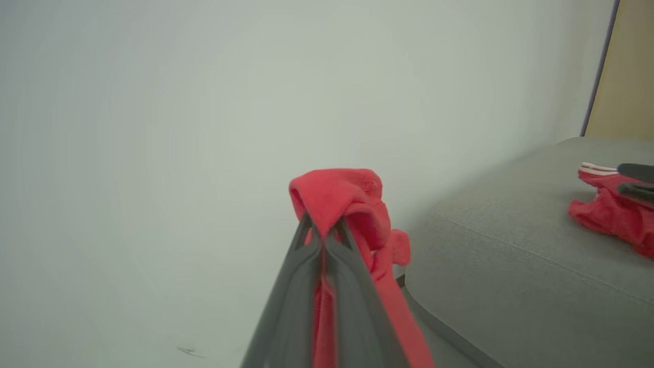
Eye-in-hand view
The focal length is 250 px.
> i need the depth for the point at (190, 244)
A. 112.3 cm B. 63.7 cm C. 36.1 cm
C
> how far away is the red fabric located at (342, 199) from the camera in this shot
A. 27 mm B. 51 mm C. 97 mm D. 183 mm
C
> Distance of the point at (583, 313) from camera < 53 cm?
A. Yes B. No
A
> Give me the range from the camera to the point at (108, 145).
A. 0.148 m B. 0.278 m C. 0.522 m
B
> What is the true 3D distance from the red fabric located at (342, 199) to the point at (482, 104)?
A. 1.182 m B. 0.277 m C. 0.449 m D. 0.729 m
D
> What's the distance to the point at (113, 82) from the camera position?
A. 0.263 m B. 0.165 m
A
